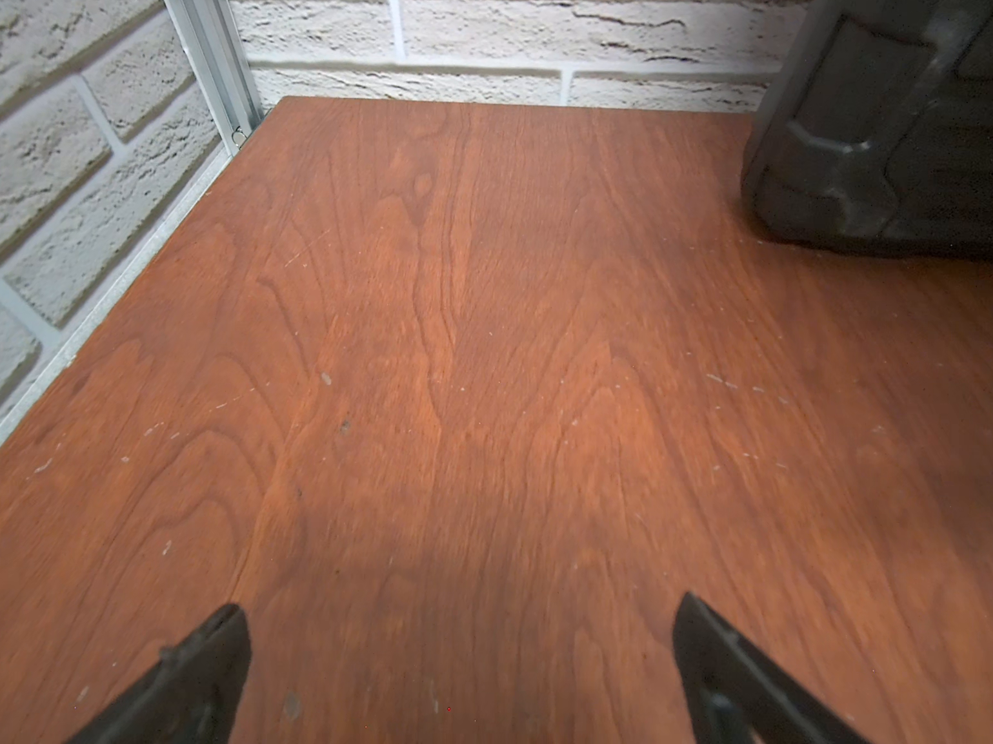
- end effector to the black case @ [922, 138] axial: 13.7 centimeters
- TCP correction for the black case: Right 18.8 centimeters, then up 8.7 centimeters
